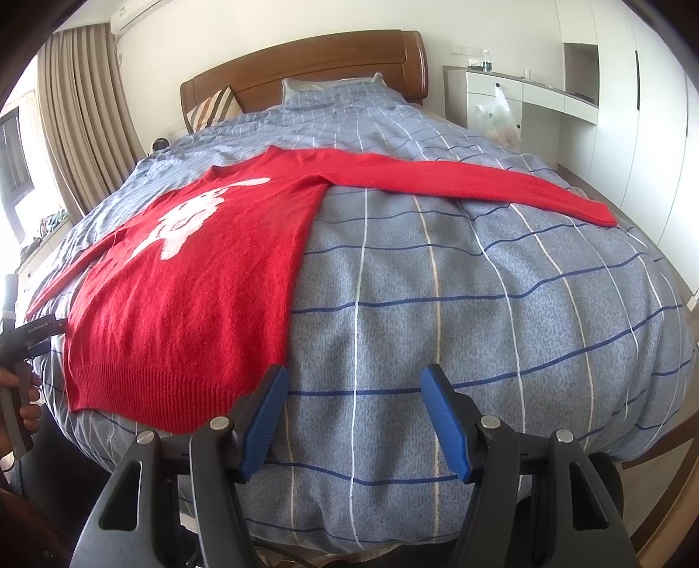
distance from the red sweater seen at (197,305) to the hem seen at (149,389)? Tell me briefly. Roughly 3.2 inches in a straight line.
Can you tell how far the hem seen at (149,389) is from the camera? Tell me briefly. Approximately 6.2 inches.
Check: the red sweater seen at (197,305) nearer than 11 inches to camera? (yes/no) yes
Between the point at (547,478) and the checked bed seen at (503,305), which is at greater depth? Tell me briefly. The checked bed seen at (503,305), by depth.
